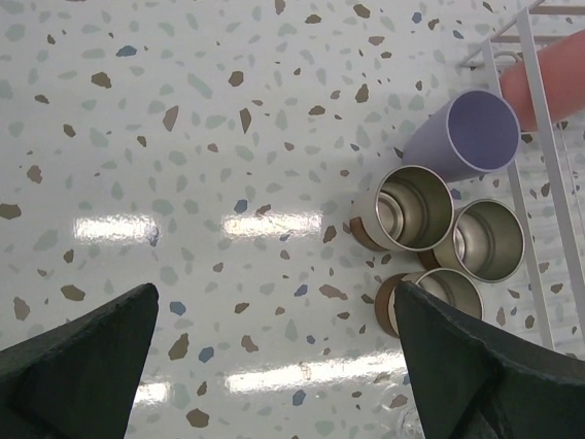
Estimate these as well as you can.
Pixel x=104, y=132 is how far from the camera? The depth of pixel x=104, y=132 is 38.4 centimetres.
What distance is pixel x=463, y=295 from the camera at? Judging by eye, pixel x=463, y=295 is 37.2 centimetres from the camera.
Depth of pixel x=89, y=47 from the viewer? The range from the camera to pixel x=89, y=47 is 39.1 centimetres.
